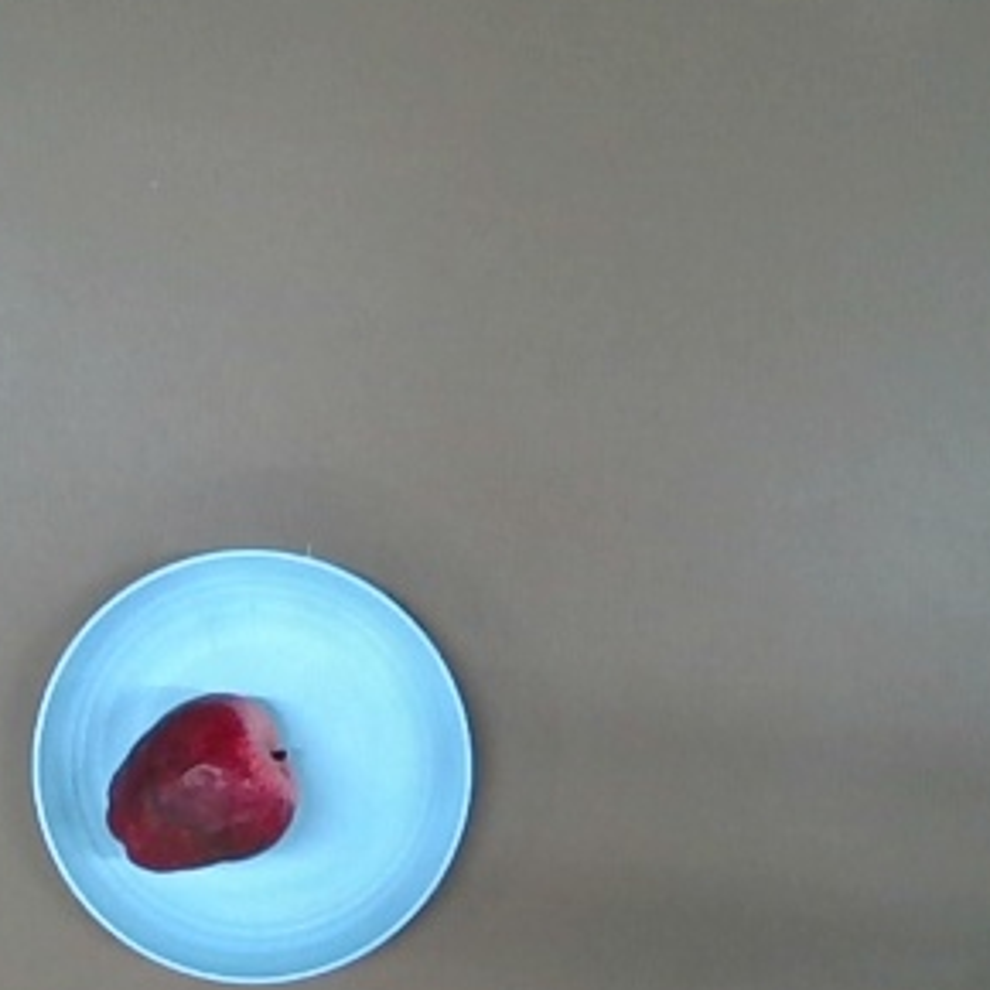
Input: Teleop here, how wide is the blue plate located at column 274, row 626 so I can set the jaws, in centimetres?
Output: About 19.7 cm across.
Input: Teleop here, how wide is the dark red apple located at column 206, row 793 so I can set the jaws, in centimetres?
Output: About 7.8 cm across.
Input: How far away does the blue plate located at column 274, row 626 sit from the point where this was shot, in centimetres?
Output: I'd estimate 60.9 cm.
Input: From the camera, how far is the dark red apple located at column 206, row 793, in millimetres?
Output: 558 mm, roughly.
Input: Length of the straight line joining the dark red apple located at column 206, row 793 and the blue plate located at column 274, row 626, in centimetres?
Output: Estimated: 9.2 cm.
